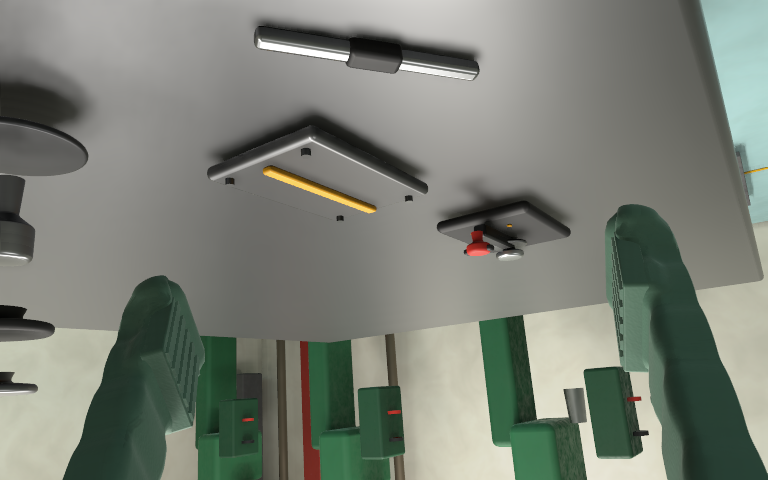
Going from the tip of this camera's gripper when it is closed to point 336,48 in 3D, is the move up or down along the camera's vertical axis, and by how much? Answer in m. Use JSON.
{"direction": "up", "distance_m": 0.132}

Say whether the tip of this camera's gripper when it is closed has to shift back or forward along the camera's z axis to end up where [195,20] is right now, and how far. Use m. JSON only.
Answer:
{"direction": "forward", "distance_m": 0.154}

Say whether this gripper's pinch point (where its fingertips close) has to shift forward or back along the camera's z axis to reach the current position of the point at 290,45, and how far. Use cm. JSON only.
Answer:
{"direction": "forward", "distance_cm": 16.5}

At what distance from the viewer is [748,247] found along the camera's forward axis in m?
1.050

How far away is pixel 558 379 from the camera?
194.59 inches

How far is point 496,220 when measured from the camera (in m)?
0.684

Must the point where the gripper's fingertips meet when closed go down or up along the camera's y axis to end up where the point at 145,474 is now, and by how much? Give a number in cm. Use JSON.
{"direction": "down", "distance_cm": 3.5}

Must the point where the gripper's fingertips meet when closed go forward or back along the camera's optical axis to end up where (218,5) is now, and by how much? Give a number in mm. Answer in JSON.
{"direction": "forward", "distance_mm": 143}

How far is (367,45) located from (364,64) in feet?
0.038

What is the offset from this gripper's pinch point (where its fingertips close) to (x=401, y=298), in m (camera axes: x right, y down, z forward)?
(0.038, 0.122, 1.152)

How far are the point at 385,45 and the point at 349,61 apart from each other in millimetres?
25

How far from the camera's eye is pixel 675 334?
0.114 metres

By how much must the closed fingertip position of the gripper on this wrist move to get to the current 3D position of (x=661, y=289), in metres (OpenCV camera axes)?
(0.059, -0.003, -0.048)

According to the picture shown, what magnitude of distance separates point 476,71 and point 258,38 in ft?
0.473

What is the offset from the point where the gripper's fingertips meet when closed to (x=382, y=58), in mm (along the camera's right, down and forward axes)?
(-4, -128, 182)

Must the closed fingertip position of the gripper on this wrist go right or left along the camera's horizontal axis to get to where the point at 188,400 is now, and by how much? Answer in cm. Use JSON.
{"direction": "left", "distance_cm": 5.4}

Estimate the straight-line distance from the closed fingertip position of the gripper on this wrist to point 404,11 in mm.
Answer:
218

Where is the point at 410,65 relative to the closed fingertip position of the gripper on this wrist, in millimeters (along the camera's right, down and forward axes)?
(14, -127, 193)

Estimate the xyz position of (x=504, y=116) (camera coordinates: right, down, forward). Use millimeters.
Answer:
(100, -102, 474)

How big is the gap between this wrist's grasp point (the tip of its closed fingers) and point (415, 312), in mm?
1411
